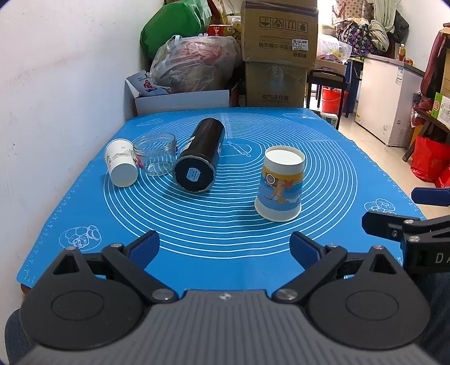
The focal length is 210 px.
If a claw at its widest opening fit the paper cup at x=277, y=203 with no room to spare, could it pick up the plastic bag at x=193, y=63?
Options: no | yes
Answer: no
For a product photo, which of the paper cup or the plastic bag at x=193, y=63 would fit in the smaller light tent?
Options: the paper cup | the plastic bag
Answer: the paper cup
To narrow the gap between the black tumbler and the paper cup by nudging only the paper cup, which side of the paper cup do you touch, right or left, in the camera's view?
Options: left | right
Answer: right
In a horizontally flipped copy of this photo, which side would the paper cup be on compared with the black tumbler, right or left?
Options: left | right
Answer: left
